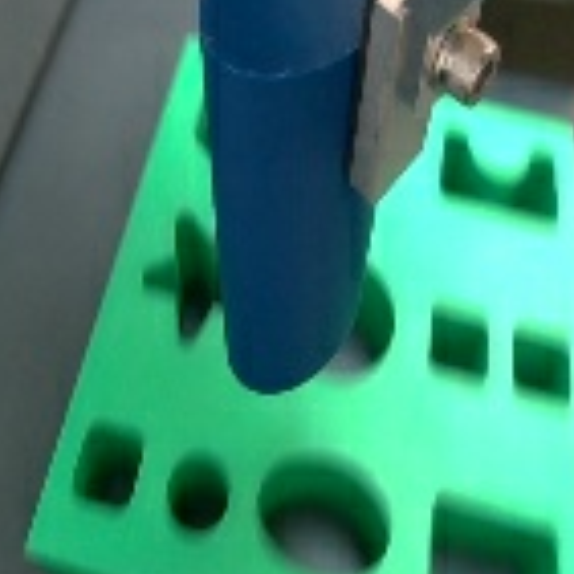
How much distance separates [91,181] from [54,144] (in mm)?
35

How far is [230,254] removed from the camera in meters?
0.159

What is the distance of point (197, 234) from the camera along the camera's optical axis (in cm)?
33.0

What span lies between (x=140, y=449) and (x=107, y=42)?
0.805ft

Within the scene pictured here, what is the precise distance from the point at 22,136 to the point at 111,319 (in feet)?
0.526

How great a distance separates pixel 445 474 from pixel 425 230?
95 mm

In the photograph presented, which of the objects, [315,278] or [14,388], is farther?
[14,388]

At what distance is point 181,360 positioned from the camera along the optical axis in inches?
11.56

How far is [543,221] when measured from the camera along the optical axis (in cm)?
35.4

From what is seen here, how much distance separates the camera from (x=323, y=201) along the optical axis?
13.8cm

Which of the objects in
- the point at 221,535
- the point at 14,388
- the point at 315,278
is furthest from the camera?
the point at 14,388

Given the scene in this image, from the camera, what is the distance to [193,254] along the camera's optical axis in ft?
1.119

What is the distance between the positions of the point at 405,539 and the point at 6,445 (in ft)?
0.656

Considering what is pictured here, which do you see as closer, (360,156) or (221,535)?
(360,156)

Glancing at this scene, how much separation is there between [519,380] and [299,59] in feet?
0.855

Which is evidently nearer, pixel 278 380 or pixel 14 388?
pixel 278 380

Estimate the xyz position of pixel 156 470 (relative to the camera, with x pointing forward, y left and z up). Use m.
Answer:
(0.274, 0.055, -0.058)

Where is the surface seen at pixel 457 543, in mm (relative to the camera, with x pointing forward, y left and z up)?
(307, -80, -90)

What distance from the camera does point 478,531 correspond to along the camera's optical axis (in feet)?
0.955

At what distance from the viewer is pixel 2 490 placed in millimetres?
316

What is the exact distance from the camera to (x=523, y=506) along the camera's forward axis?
0.275 meters

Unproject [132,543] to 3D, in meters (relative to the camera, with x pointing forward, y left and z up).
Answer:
(0.262, 0.063, -0.077)

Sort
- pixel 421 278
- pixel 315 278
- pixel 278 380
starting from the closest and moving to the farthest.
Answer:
pixel 315 278 < pixel 278 380 < pixel 421 278
